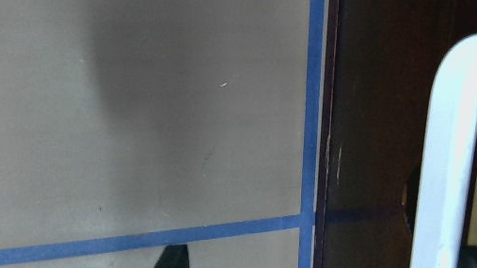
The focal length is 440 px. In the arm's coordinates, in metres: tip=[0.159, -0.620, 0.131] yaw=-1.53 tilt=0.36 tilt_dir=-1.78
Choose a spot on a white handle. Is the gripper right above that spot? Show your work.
White handle: at (449, 171)
Going straight down, the gripper lands at: (232, 119)
Error right in the picture ~ 0.029 m
Error up in the picture ~ 0.029 m, after correcting for the viewing angle (in raw pixels, the point is below the landing spot)
Picture right, in the arm's axes = (cos(yaw), sin(yaw)) = (cos(-1.53), sin(-1.53)) = (0.041, -0.999)
Picture up, in the arm's axes = (-sin(yaw), cos(yaw)) = (0.999, 0.041)
Move = error right * picture right + error up * picture up = 0.029 * (0.041, -0.999) + 0.029 * (0.999, 0.041) = (0.030, -0.028) m
New position = tip + move = (0.159, -0.620) + (0.030, -0.028) = (0.189, -0.648) m
Length of the move = sqrt(0.030**2 + (-0.028)**2) = 0.041 m
Lined up (within 0.02 m)? 0.041 >= 0.02, so no
